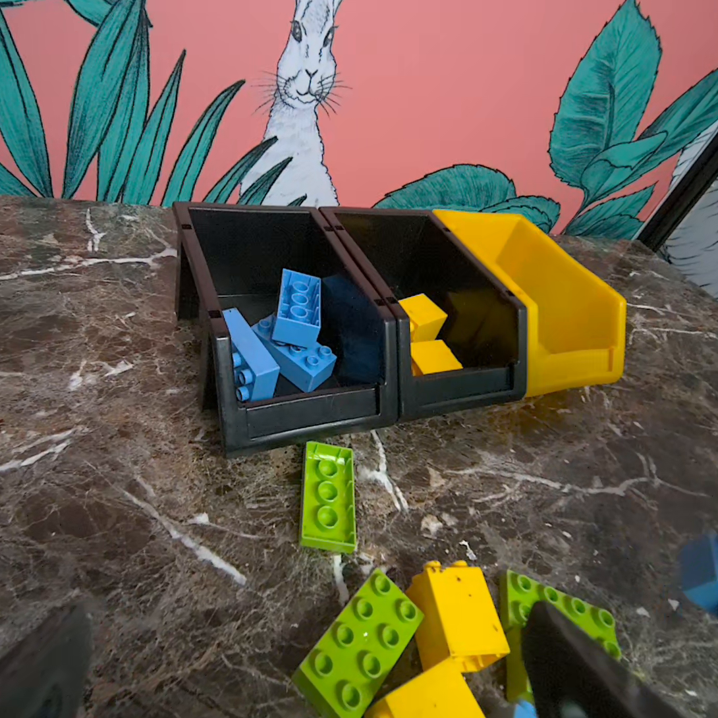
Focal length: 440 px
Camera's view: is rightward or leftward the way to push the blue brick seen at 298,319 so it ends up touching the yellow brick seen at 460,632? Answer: rightward
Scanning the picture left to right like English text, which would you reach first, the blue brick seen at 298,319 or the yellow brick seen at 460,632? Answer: the blue brick
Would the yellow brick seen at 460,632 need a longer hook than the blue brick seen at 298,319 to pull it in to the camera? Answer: no
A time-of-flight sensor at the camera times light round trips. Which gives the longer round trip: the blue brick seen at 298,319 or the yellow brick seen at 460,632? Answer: the blue brick
